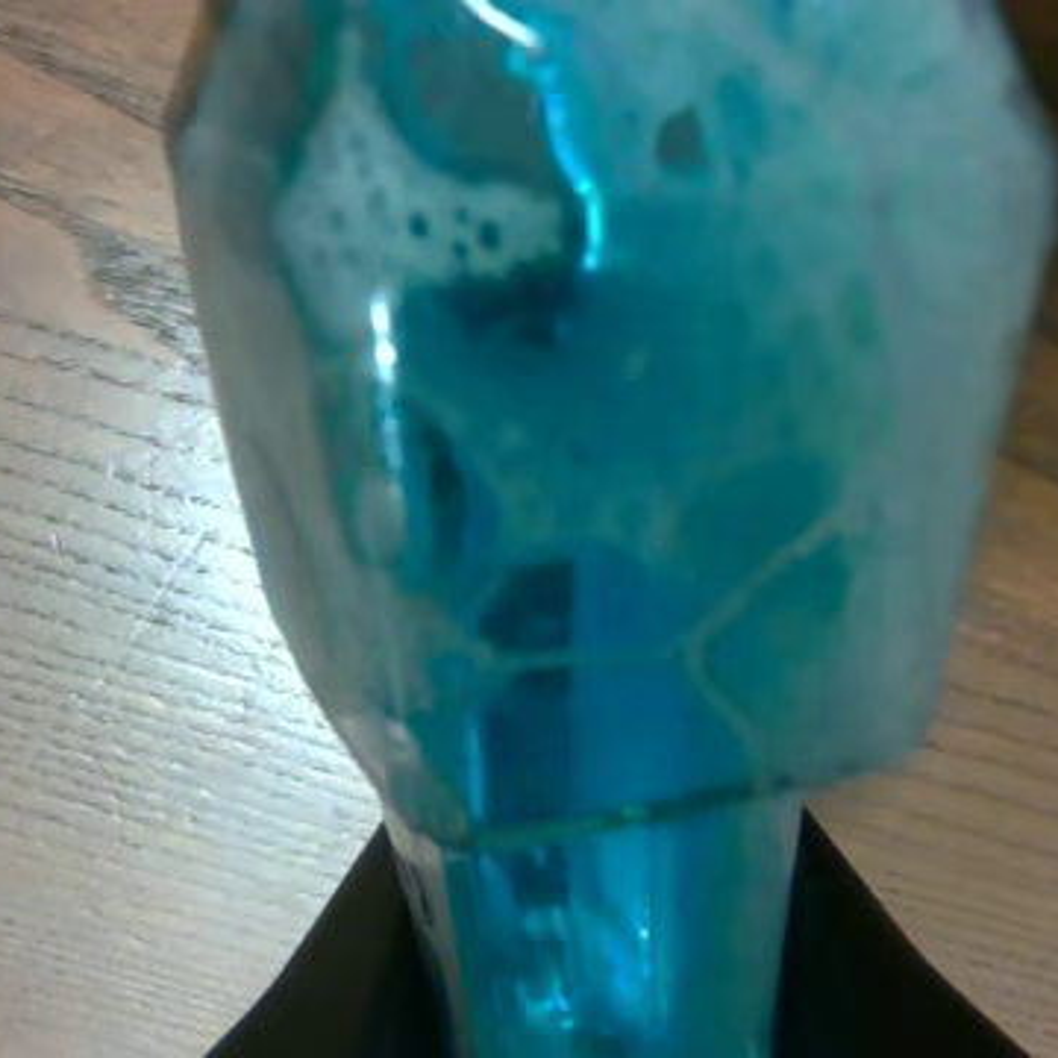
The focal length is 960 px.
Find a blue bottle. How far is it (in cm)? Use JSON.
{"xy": [621, 245], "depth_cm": 7.9}
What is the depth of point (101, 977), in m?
0.166
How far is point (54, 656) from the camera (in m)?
0.130
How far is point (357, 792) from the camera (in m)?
0.140
